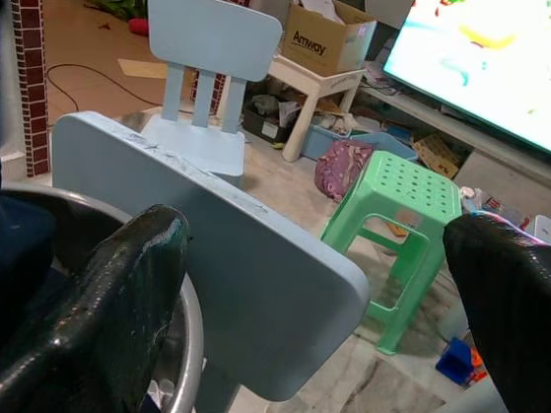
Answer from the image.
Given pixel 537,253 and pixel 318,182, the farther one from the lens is pixel 318,182.
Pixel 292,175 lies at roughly 1453 mm from the camera.
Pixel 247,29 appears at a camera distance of 996 mm.
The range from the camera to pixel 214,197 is 352 mm.
